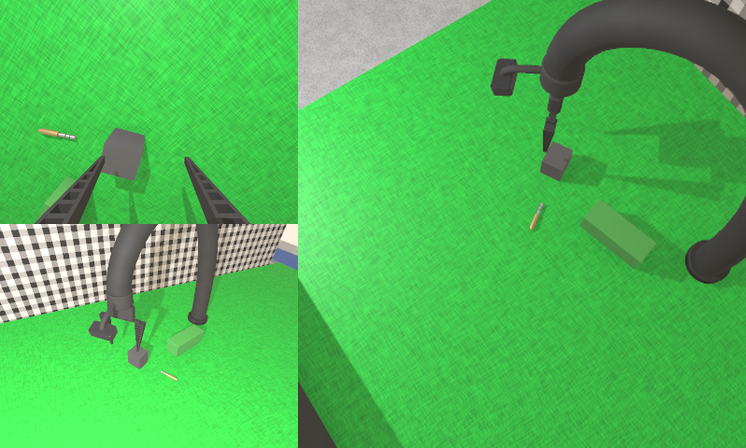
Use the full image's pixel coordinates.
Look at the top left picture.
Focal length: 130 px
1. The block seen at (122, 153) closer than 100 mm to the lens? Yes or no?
No.
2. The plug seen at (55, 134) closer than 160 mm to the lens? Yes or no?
No.
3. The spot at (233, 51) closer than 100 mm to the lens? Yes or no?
No.
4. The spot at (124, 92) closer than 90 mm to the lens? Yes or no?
No.
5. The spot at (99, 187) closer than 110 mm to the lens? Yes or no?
No.
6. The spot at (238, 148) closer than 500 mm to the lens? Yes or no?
Yes.
